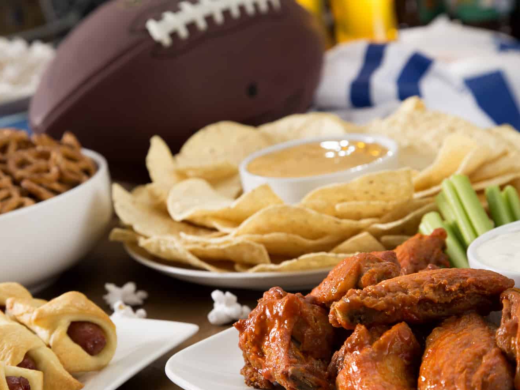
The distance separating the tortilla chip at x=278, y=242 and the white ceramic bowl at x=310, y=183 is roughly 6 cm.
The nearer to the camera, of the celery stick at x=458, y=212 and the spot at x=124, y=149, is the celery stick at x=458, y=212.
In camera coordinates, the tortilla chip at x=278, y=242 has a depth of 70 cm.
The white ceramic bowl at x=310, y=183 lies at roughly 74 cm from the camera.
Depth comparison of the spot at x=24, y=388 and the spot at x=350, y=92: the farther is the spot at x=350, y=92.
